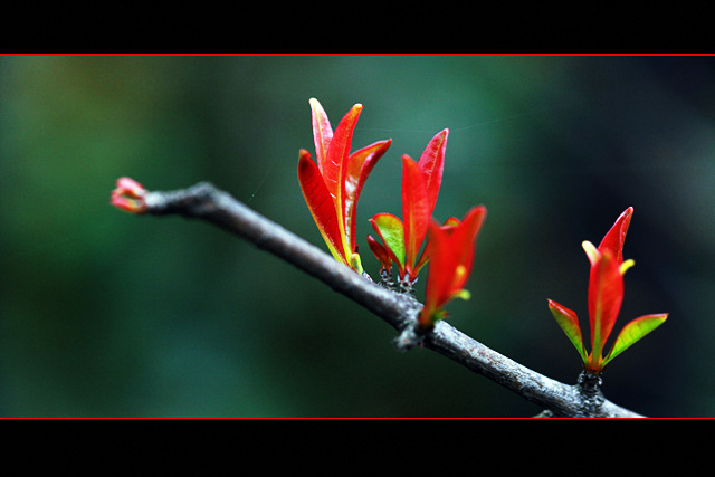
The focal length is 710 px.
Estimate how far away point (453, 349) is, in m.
0.102
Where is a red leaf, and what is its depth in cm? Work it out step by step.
Position in the image: (340, 160)
Endpoints: (341, 229), (354, 105)
Apparent span = sqrt((354 - 341)^2 + (229 - 105)^2) = 125 px
Actual span ≈ 1.8 cm
Distance from the camera = focal length * actual span / apparent span = 710 * 1.8 / 125 = 10.2 cm
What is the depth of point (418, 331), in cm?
9.5
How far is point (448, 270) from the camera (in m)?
0.089
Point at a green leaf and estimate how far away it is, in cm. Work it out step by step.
Position in the image: (569, 326)
Endpoints: (550, 299), (588, 360)
Apparent span = sqrt((588 - 550)^2 + (360 - 299)^2) = 72 px
Actual span ≈ 1.1 cm
Distance from the camera = focal length * actual span / apparent span = 710 * 1.1 / 72 = 10.8 cm
